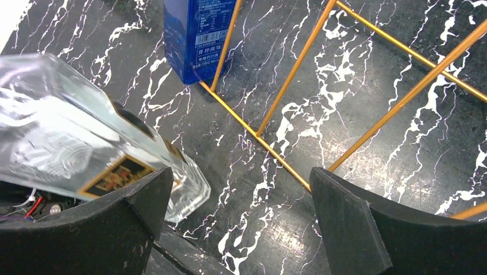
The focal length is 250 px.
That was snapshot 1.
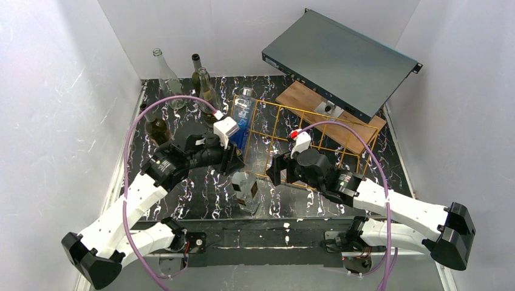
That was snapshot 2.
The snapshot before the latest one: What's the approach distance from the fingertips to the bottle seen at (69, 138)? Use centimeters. 1.2 centimeters.
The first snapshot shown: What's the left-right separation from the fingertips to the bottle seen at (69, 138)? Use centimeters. 9.4 centimeters left.
